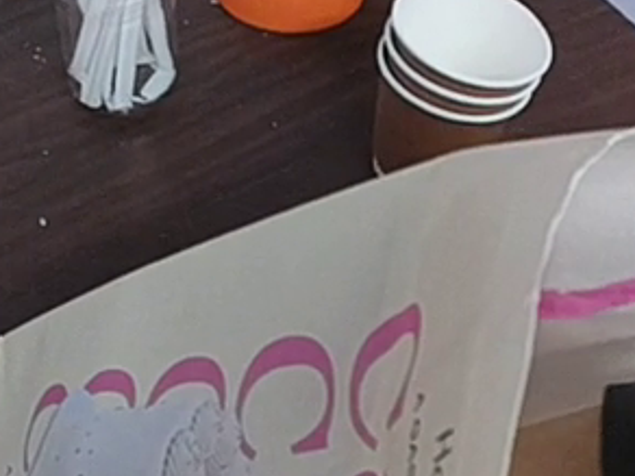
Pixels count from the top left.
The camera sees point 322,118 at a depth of forty-nine centimetres.
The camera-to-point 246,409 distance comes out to fifteen centimetres.
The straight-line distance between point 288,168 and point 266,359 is thirty-one centimetres.
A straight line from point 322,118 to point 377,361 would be thirty-seven centimetres long.
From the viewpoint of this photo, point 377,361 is thirteen centimetres away.
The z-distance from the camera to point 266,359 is sixteen centimetres.
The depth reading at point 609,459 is thirteen centimetres.
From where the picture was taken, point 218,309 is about seventeen centimetres away.
